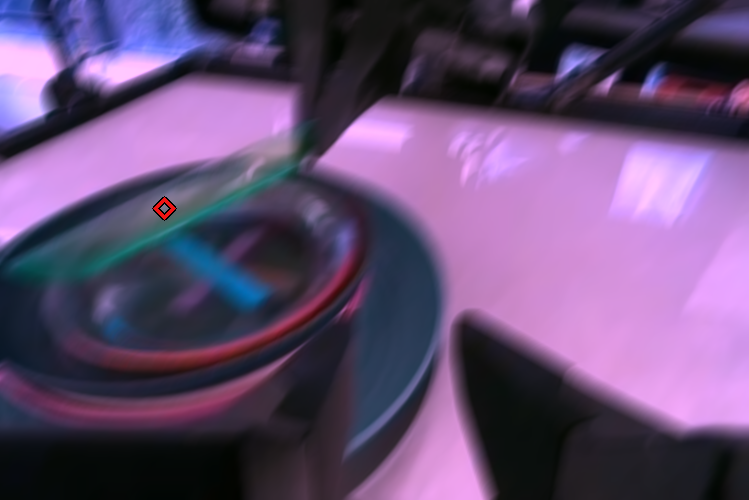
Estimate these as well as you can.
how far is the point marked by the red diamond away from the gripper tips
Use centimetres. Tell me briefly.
11.8 cm.
